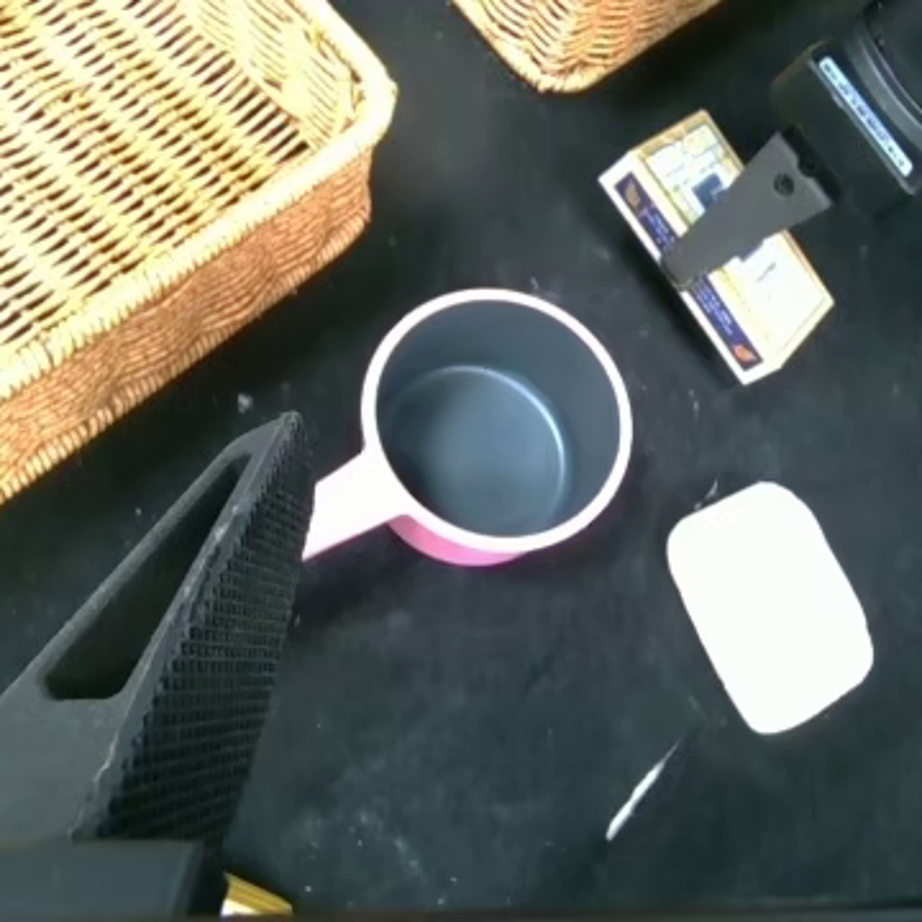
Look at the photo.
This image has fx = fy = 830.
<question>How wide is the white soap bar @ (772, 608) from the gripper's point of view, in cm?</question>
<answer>The white soap bar @ (772, 608) has a width of 6.2 cm.</answer>
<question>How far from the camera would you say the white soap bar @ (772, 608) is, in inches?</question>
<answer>The distance from the camera to the white soap bar @ (772, 608) is 12.0 in.</answer>
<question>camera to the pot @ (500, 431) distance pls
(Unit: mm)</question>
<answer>From the viewpoint of this photo, the pot @ (500, 431) is 311 mm away.</answer>
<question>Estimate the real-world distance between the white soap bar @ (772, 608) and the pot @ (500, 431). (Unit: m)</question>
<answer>The estimated distance from the pot @ (500, 431) to the white soap bar @ (772, 608) is 0.120 m.</answer>
